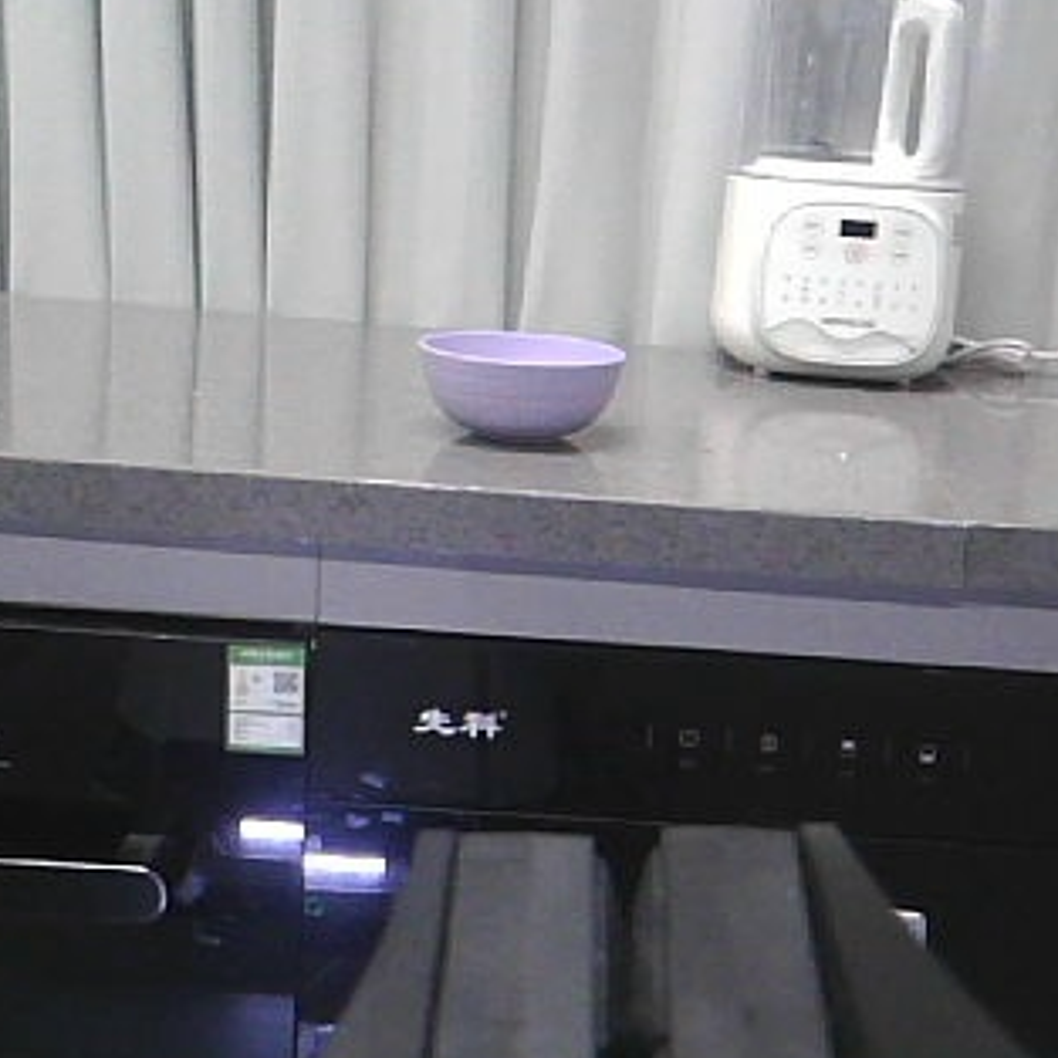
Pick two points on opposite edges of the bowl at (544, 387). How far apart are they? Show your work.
Real span ≈ 11.2 cm
Edges: (430, 387), (613, 387)
Span in pixels = 613 - 430 = 183 px
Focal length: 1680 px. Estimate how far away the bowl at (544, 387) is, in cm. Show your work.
Distance from the camera = focal length × real span / span in pixels = 1680 × 11.2 / 183 = 102.8 cm
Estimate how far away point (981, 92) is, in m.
1.51
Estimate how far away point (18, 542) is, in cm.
94.5
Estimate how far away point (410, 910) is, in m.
0.10
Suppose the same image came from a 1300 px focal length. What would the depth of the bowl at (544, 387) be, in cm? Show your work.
Distance from the camera = focal length × real span / span in pixels = 1300 × 11.2 / 183 = 79.6 cm
